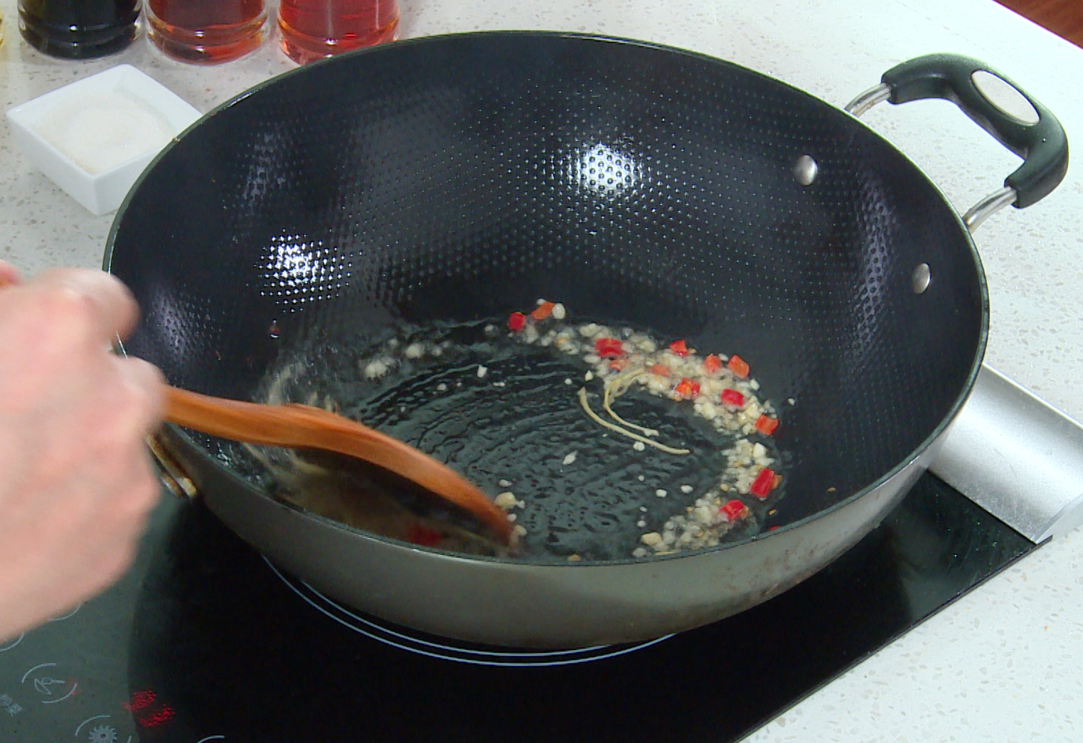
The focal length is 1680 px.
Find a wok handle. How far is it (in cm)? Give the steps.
Location: (988, 115)
Edge pixels: (897, 65), (1064, 173)
Span in the image = sqrt((1064 - 897)**2 + (173 - 65)**2) = 199 px
Actual span ~ 7.8 cm
Distance = focal length * actual span / span in the image = 1680 * 7.8 / 199 = 65.8 cm
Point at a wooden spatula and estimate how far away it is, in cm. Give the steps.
Location: (331, 439)
Edge pixels: (169, 393), (507, 517)
Span in the image = sqrt((507 - 169)**2 + (517 - 393)**2) = 360 px
Actual span ~ 12.3 cm
Distance = focal length * actual span / span in the image = 1680 * 12.3 / 360 = 57.4 cm
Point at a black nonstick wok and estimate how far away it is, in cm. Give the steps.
Location: (592, 240)
Edge pixels: (105, 260), (983, 306)
Span in the image = sqrt((983 - 105)**2 + (306 - 260)**2) = 879 px
Actual span ~ 36.8 cm
Distance = focal length * actual span / span in the image = 1680 * 36.8 / 879 = 70.3 cm
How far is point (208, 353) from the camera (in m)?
0.667
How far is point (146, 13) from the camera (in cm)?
80.5
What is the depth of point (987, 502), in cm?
62.3
